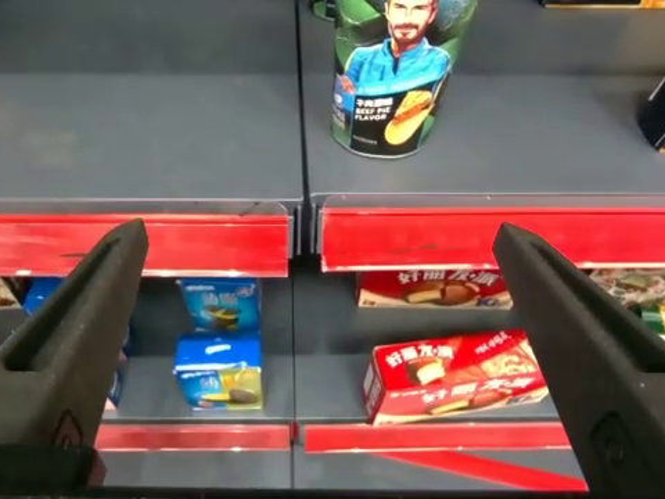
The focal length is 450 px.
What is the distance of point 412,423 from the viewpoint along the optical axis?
58.1 cm

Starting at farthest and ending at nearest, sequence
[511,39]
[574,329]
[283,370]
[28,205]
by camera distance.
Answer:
[283,370], [511,39], [28,205], [574,329]

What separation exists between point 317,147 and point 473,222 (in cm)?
10.7

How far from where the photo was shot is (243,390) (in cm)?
51.7

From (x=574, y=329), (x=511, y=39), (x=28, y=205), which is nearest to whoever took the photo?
(x=574, y=329)

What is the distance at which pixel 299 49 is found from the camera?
1.210 ft

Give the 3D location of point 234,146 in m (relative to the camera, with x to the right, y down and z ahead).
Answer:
(-0.064, -0.068, 0.294)

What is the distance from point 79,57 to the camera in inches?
13.58

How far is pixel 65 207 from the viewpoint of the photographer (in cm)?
25.8

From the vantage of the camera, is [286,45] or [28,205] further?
[286,45]

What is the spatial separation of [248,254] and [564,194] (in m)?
0.190

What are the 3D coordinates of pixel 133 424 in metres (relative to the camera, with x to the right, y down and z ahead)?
(-0.248, 0.219, 0.545)

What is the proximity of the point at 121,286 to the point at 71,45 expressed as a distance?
1.152 feet

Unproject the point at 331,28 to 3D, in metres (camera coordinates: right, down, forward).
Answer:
(-0.001, -0.191, 0.391)

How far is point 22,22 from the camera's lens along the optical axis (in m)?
0.370

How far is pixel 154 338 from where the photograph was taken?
60.6cm

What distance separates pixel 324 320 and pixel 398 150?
408mm

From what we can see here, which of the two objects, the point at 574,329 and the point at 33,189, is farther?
the point at 33,189

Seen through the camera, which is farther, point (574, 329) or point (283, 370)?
point (283, 370)

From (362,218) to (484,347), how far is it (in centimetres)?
33.5

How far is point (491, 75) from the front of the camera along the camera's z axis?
35.4 cm

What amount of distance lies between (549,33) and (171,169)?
1.089 feet

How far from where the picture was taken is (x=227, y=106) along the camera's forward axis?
1.045 ft
